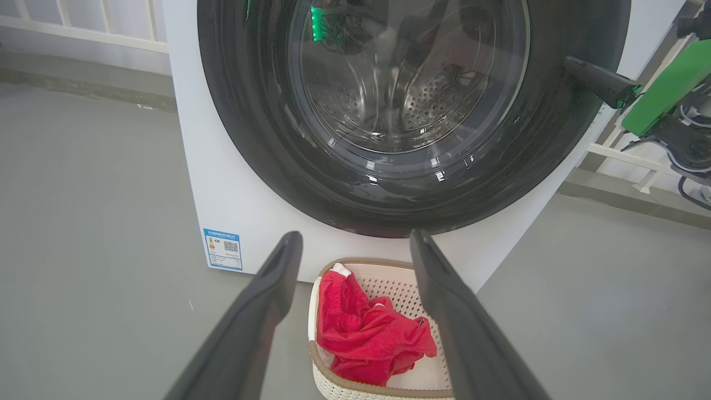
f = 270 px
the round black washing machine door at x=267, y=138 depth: 14.7 in
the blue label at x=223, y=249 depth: 21.9 in
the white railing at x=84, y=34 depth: 41.1 in
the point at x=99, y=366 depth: 16.9 in
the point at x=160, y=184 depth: 31.6 in
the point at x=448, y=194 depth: 16.7 in
